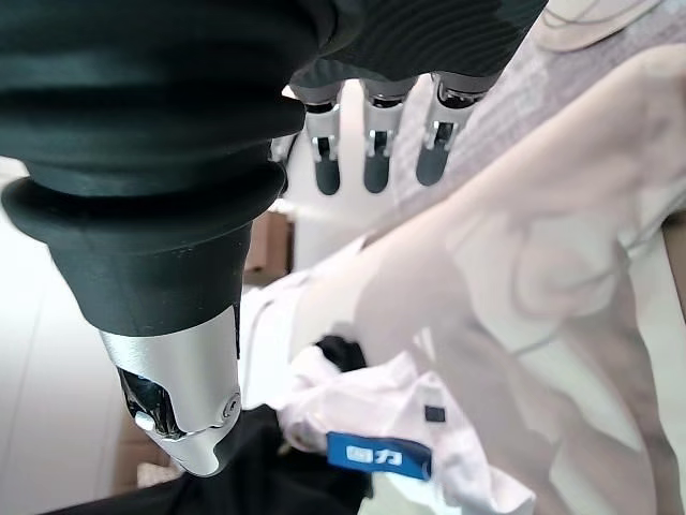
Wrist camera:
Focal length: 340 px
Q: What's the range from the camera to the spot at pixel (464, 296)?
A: 0.376 m
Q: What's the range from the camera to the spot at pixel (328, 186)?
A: 0.185 m
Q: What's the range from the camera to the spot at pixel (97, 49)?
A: 0.037 m
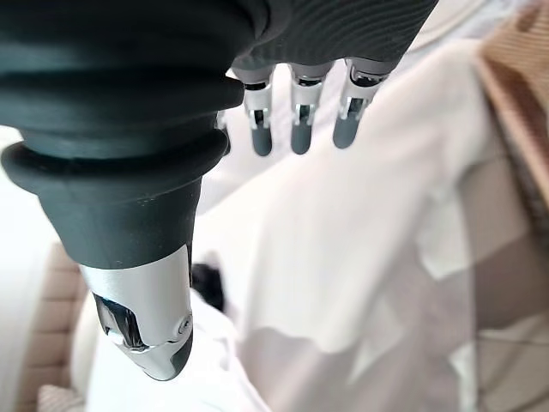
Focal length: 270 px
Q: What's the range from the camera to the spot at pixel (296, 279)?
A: 0.329 m
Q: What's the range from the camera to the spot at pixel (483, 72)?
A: 0.383 m
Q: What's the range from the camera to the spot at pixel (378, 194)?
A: 0.342 m
